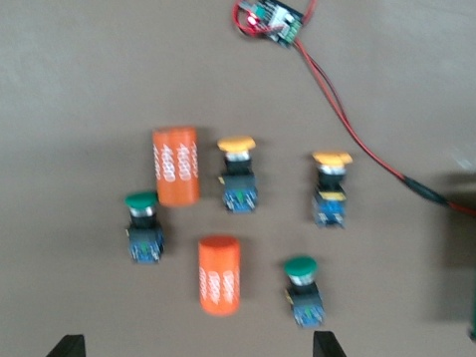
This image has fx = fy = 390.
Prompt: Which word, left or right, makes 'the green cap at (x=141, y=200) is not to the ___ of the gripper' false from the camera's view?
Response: Left.

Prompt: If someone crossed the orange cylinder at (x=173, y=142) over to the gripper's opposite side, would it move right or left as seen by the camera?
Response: Right.

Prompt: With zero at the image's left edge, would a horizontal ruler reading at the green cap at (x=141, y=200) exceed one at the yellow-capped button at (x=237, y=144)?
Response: No.

